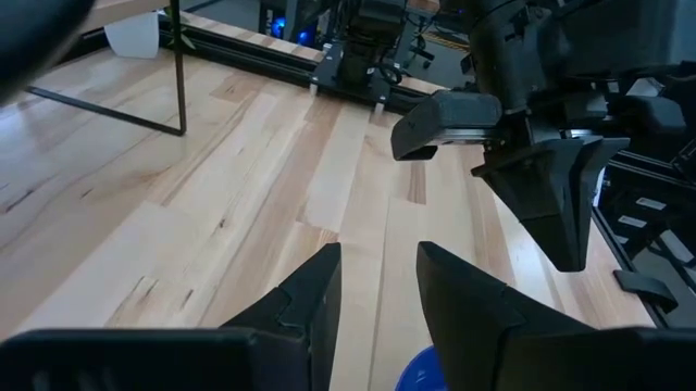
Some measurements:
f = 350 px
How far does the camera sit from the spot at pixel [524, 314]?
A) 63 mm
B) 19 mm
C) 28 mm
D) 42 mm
A) 63 mm
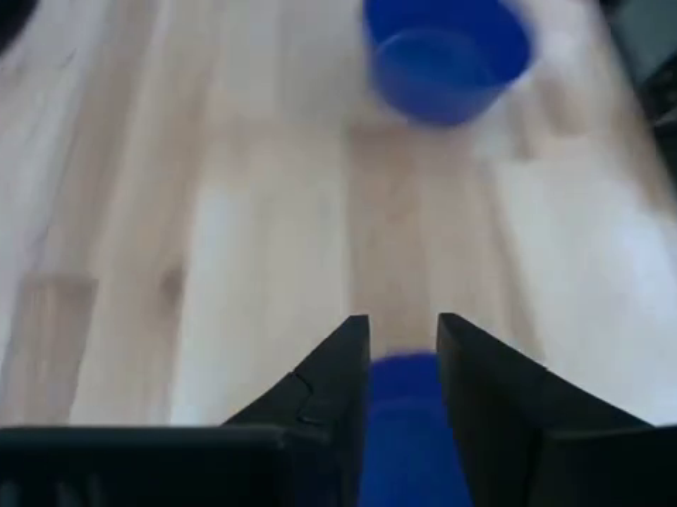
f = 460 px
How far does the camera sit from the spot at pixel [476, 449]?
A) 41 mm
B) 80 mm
B) 80 mm
